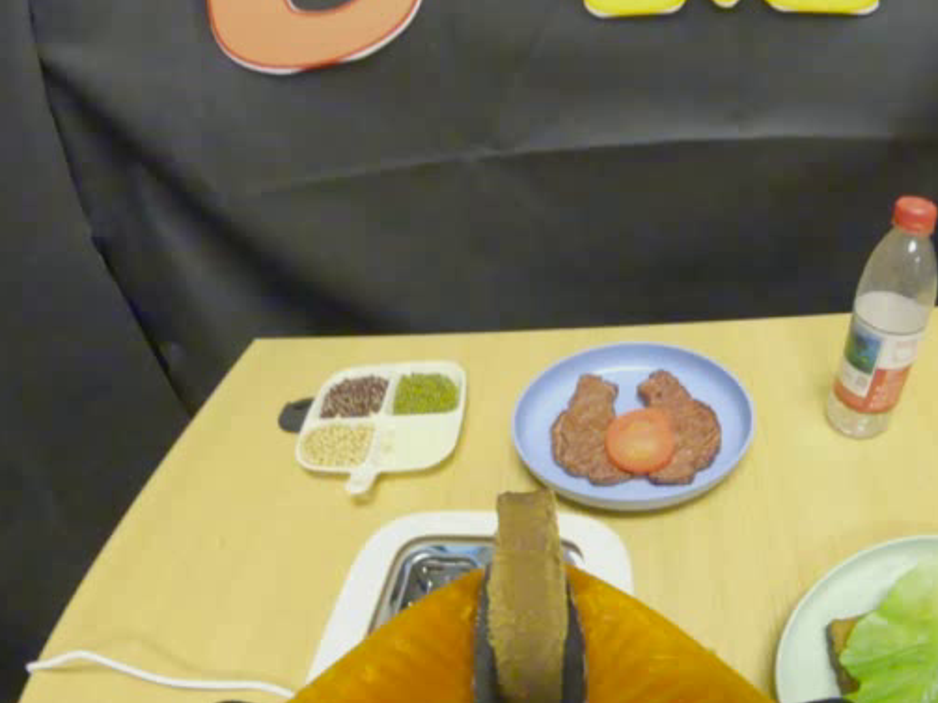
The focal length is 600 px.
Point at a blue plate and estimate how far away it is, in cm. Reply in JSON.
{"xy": [625, 364], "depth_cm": 58.7}
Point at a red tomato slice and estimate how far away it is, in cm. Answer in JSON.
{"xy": [642, 439], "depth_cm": 47.4}
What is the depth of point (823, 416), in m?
0.51
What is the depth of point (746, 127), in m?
0.66
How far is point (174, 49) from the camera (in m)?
0.58
